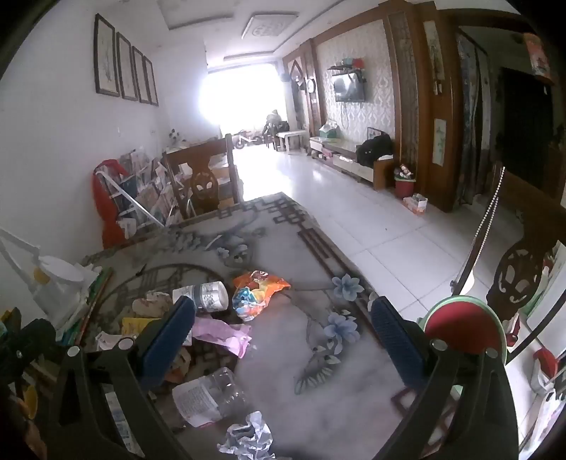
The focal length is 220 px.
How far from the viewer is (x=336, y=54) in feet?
8.083

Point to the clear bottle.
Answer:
(211, 392)

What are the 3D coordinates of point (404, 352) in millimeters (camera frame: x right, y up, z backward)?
(48, -45, -68)

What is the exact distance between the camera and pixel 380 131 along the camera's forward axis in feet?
7.960

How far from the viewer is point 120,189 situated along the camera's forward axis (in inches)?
35.21

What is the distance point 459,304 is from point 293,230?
0.471 m

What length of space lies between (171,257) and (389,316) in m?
0.577

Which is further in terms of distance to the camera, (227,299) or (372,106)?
(372,106)

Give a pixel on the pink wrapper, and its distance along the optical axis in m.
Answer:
(223, 334), 0.282 m

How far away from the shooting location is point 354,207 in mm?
2182

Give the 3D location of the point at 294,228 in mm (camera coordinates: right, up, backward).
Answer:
(28, 27, -578)

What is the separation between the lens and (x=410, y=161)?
6.902 ft

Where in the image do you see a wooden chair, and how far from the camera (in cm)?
(203, 183), 117.7 cm

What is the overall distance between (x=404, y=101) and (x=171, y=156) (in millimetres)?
2362

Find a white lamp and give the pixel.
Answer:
[52, 276]

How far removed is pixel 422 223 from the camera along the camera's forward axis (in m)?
1.773

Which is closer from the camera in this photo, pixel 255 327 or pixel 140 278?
pixel 255 327

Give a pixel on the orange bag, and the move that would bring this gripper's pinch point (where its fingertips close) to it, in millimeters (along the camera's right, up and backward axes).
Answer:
(258, 287), offset (-40, -41, -209)

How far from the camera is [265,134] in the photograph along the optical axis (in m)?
5.002

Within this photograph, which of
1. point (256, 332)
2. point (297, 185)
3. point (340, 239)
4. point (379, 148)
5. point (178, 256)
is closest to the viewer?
point (256, 332)

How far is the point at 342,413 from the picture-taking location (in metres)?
0.204

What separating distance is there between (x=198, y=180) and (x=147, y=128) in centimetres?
152.3
